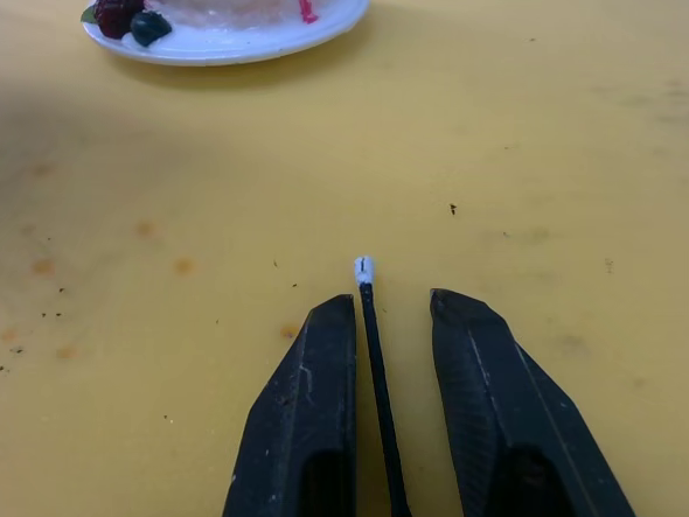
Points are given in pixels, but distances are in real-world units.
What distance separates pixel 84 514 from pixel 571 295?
0.11 metres

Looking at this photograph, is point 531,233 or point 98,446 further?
point 531,233

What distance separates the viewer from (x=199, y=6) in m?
0.17

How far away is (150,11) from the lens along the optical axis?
178 mm

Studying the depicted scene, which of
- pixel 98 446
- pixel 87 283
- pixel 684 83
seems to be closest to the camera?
pixel 98 446

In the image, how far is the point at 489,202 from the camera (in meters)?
0.13

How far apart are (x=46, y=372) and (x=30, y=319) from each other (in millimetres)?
17

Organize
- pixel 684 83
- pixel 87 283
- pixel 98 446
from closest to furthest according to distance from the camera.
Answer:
pixel 98 446
pixel 87 283
pixel 684 83

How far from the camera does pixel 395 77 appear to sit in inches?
6.98

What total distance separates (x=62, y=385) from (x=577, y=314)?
0.11 m

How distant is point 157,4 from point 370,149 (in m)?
0.11

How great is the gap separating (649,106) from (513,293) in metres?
0.11

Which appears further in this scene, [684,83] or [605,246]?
[684,83]

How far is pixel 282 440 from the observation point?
0.06 m

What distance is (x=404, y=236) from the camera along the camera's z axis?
12.1cm

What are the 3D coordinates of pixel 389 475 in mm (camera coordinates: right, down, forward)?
(8, 38, 81)

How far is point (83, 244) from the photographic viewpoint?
0.12 m

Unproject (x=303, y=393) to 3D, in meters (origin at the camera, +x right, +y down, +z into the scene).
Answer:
(-0.006, 0.021, 0.071)

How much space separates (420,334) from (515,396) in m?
0.04

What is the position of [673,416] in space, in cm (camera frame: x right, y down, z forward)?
(6.5, 3.1, 8.8)

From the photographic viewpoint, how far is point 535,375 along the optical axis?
72 millimetres

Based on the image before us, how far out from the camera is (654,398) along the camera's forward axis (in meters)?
0.09

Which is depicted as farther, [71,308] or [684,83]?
[684,83]
